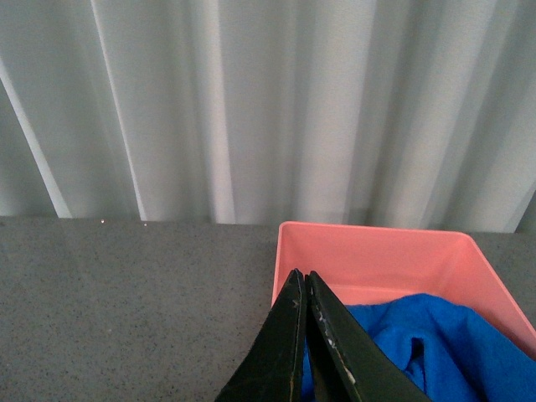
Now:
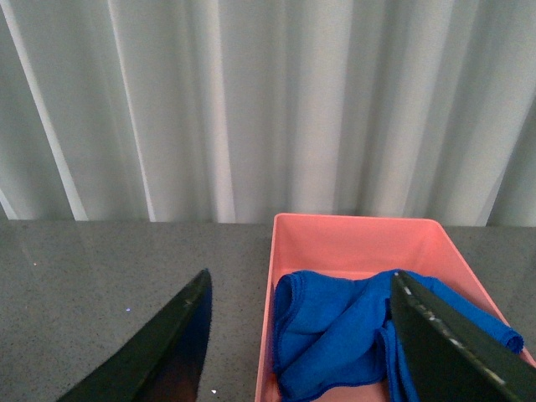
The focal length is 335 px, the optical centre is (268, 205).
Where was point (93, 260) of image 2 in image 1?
[74, 266]
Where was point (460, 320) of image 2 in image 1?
on the gripper
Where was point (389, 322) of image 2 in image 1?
[415, 365]
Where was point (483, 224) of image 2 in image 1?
[512, 231]
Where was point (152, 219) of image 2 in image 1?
[142, 218]
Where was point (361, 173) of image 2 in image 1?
[377, 172]
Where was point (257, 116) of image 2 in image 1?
[261, 105]
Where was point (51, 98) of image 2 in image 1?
[22, 80]
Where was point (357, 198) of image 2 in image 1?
[371, 199]
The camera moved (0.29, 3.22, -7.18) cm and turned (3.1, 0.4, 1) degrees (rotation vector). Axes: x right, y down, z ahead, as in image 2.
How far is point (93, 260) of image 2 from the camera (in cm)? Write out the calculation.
Match in image 1: (74, 266)
Lens distortion: small
Without the rotation = (74, 266) rotated by (-3.1, -0.4, -1) degrees = (70, 289)
Disparity in y = 289 − 260 = 29 px
Pixels from centre = 289 − 205 = 84 px
Depth = (focal length × move down − pixels from centre × move ahead) / disparity = (335 × 3.22 − 84 × (-7.18)) / 29 = (1078.7 − (-603.12)) / 29 = 1681.82 / 29 = 58.0 cm
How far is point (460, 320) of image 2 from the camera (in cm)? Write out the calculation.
Match in image 1: it moves with the camera, so can't triangulate
Depth by eye ≈ 7.4 cm
